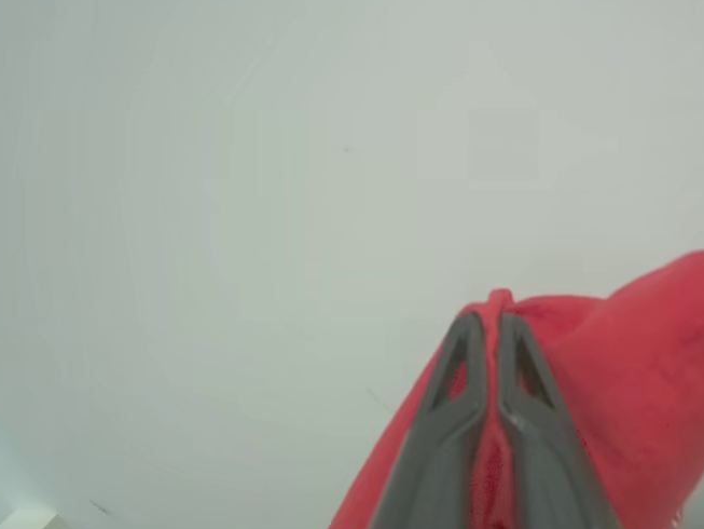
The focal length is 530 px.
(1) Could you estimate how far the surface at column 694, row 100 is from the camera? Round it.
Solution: 12 in
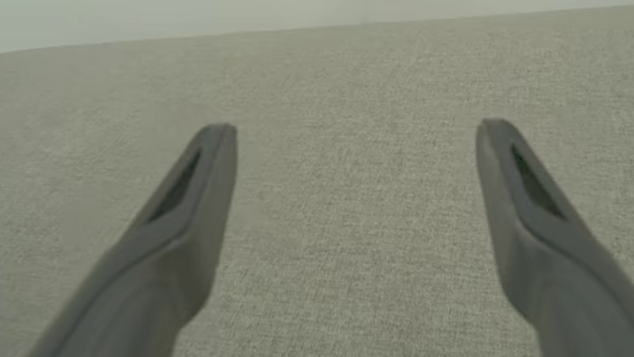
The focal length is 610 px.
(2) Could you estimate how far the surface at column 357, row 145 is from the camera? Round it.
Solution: 12 in
